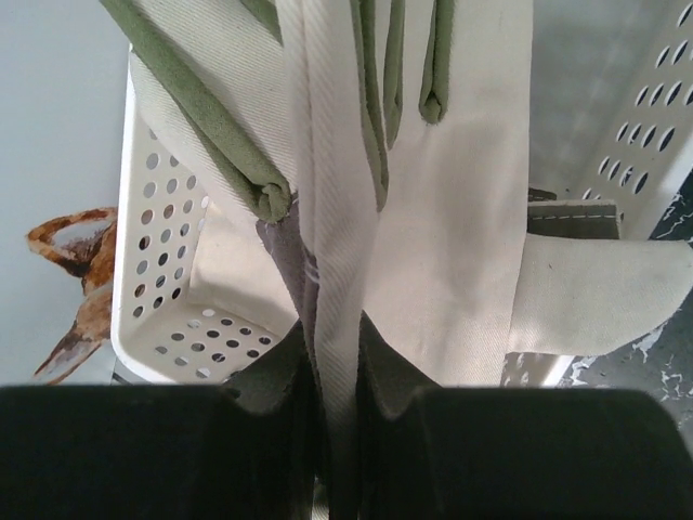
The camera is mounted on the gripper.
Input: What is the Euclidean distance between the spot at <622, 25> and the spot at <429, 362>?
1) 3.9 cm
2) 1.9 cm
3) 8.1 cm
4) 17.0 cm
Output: 4
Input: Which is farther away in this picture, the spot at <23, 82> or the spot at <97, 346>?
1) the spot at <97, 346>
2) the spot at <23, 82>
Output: 1
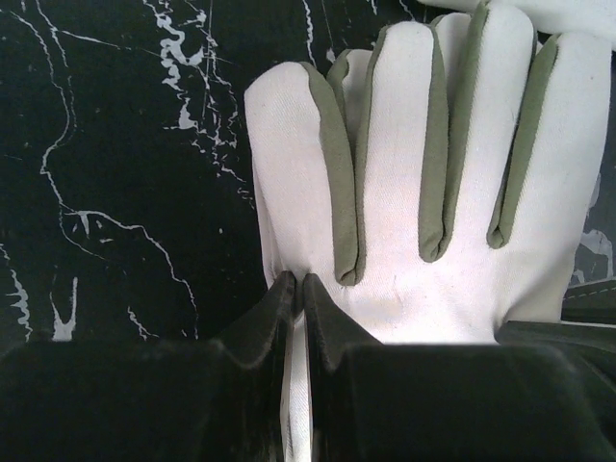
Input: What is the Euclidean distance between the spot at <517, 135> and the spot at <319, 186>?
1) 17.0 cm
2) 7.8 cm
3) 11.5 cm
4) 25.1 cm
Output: 2
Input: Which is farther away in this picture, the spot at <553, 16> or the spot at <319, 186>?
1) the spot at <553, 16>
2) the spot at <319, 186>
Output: 1
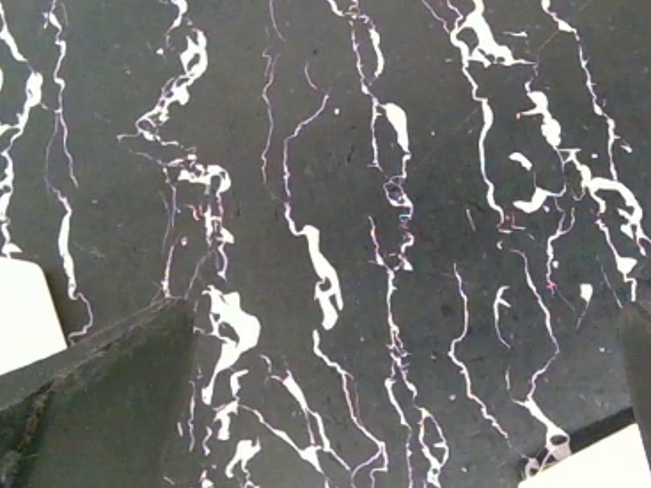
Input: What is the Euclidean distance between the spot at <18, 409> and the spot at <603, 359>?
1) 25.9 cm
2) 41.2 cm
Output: 1
